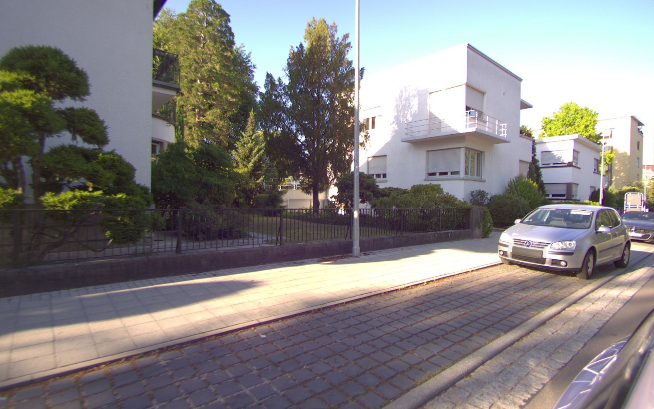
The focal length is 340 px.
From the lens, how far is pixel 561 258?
673 cm

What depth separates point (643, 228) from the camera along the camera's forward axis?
14214 mm

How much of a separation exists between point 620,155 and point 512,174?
48027mm

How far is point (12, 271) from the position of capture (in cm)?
440

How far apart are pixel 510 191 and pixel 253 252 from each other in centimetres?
1925

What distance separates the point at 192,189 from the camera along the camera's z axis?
1046 centimetres

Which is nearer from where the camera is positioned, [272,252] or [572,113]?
[272,252]

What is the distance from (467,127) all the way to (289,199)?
11568mm

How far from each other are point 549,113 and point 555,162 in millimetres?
20340

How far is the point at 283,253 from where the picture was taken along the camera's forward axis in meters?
7.11

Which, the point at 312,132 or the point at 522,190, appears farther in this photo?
the point at 522,190

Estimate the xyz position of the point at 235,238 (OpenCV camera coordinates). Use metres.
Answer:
(-2.63, 1.10, 10.16)

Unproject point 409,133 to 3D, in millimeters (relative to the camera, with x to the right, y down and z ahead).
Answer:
(5351, -3951, 20798)

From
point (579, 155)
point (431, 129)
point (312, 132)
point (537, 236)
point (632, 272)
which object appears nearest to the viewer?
point (537, 236)

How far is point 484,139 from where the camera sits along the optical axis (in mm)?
19446

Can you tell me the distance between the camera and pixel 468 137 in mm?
18261

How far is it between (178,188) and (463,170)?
48.2 ft

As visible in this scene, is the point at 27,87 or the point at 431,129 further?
the point at 431,129

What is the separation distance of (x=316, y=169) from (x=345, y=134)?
8.12ft

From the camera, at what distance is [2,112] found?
14.6 ft

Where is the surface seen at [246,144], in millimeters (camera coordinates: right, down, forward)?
(-5802, -4090, 25596)

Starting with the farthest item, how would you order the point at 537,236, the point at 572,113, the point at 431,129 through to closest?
the point at 572,113 → the point at 431,129 → the point at 537,236

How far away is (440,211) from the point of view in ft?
39.0
